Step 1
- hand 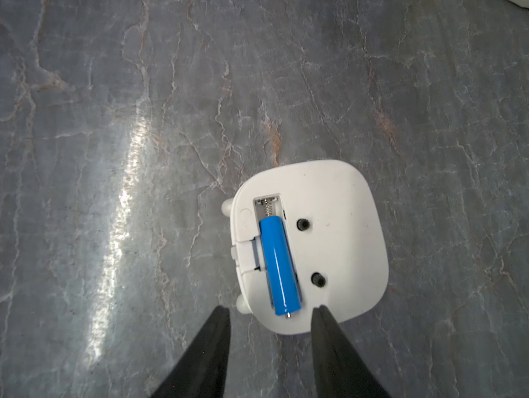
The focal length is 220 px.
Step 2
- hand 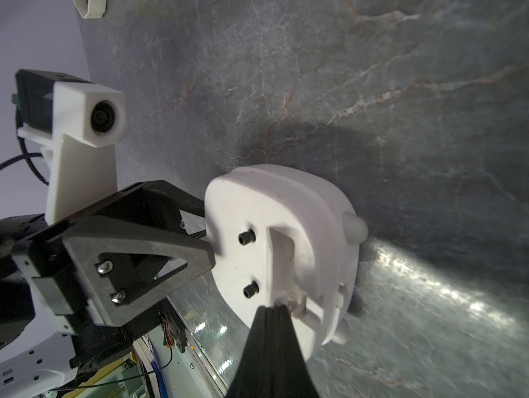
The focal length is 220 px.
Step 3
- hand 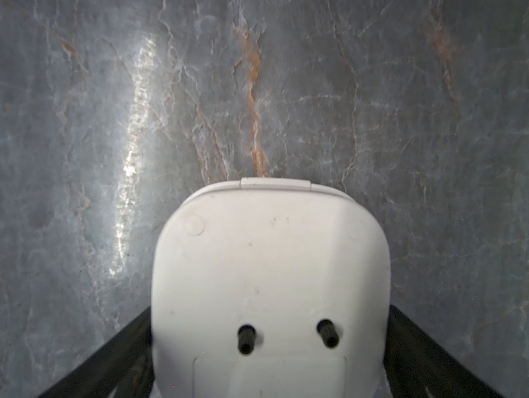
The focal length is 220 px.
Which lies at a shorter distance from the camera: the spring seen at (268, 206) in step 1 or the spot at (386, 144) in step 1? the spring seen at (268, 206) in step 1
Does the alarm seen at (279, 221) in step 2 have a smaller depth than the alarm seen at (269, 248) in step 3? no
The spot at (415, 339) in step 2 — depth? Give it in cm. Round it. 11 centimetres
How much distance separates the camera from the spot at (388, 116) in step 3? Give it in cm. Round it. 12 centimetres
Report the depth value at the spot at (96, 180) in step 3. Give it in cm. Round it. 12 centimetres
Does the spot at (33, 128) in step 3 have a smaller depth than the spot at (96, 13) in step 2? yes
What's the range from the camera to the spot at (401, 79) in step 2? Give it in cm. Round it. 9 centimetres
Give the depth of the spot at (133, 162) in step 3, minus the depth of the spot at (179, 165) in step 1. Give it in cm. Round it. -5 centimetres
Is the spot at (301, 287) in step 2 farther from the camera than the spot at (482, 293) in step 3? no
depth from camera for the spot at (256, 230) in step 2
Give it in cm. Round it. 11 centimetres
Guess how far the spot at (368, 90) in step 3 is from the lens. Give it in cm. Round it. 12 centimetres
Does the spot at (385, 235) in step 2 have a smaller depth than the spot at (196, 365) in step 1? no
